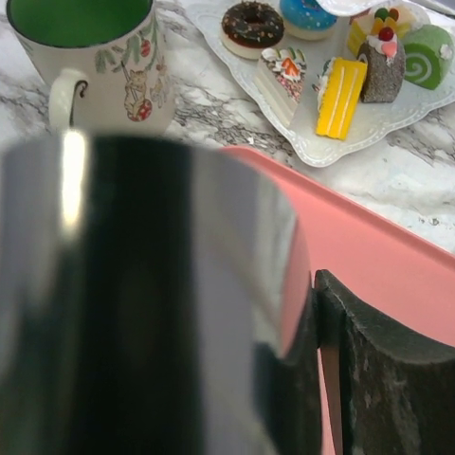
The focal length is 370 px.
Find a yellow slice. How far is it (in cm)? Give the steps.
Pixel: (347, 78)
Edge pixels: (329, 137), (351, 61)
Size in the image = √((351 − 329)² + (137 − 61)²) = 79 px
True size ≈ 7.1 cm
Depth = focal length × true size ÷ size in the image = 370 × 7.1 ÷ 79 = 33.3 cm
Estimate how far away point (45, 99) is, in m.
0.363
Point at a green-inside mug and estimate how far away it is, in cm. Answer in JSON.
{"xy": [96, 49], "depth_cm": 24.9}
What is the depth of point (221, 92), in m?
0.381
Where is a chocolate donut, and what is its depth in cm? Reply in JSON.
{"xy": [252, 24], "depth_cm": 38.3}
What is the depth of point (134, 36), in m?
0.259
